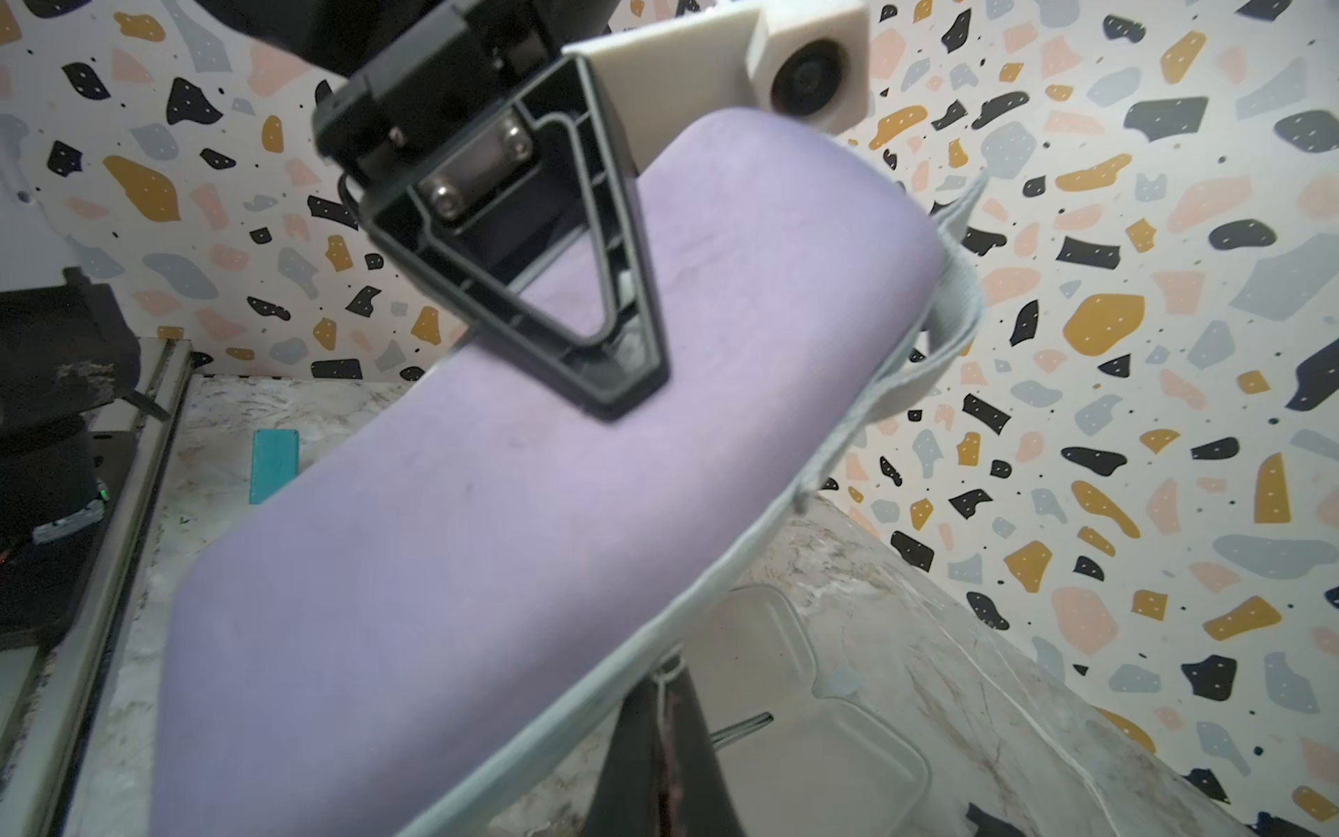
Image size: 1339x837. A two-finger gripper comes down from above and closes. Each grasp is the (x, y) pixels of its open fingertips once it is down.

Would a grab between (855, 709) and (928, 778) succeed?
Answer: No

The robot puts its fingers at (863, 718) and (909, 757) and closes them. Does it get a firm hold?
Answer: No

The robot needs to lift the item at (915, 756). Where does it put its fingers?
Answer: [[871, 760], [907, 725]]

